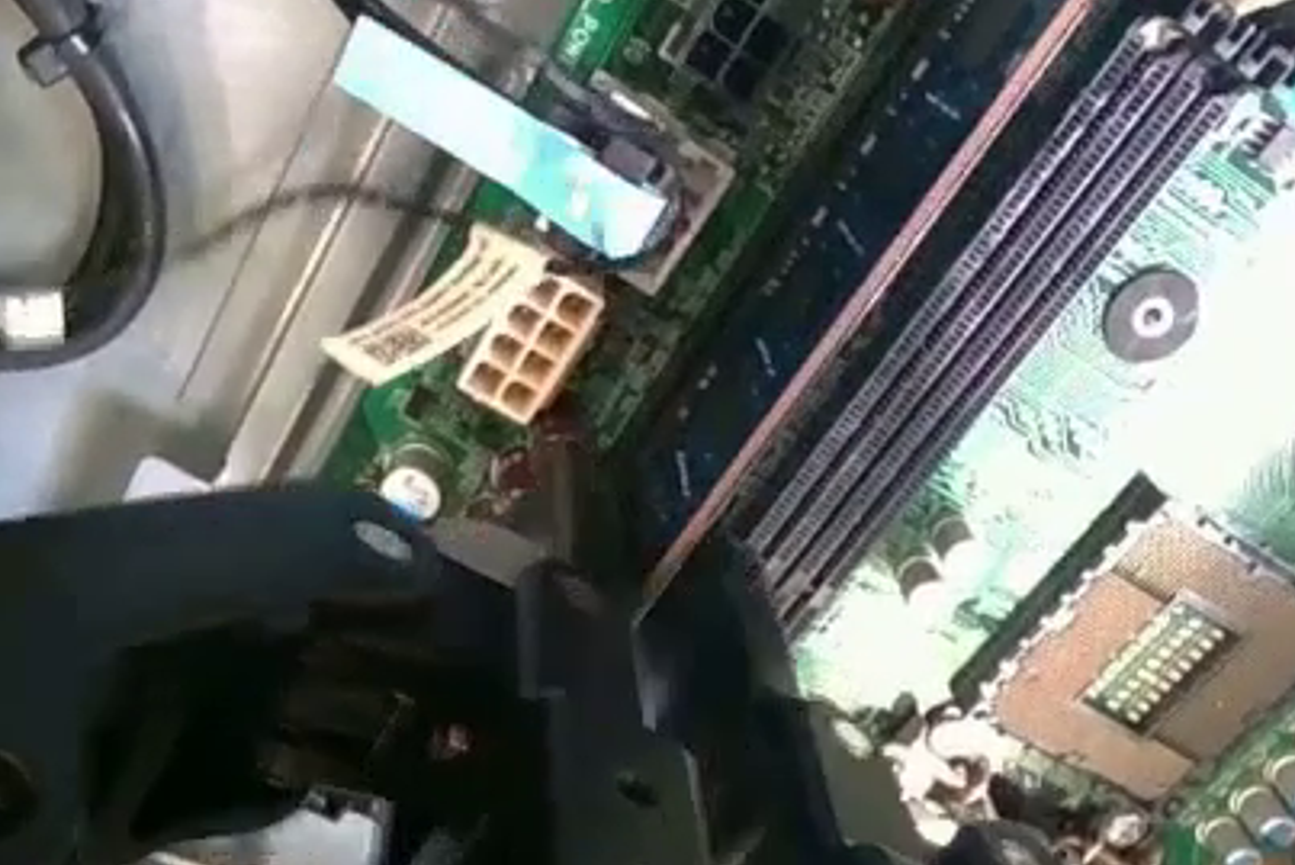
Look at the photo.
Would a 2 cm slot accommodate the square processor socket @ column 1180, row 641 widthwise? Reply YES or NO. NO
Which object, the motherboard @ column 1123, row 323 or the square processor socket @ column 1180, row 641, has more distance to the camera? the square processor socket
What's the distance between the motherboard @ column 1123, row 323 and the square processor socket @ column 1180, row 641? 51 mm
